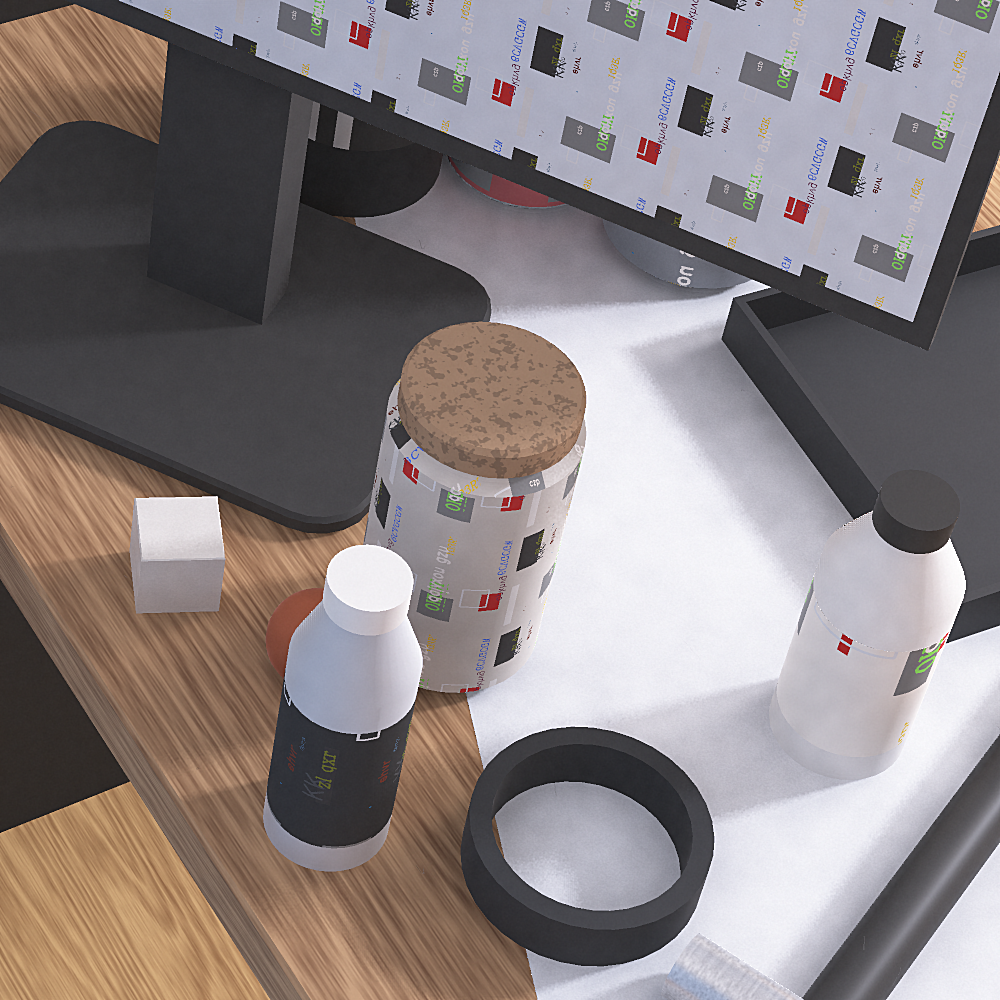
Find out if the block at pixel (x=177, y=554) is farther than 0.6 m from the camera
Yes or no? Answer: Yes
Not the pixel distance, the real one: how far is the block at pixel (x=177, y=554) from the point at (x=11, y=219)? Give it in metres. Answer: Roughly 0.22 m
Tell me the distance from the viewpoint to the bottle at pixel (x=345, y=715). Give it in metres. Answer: Roughly 1.10 m
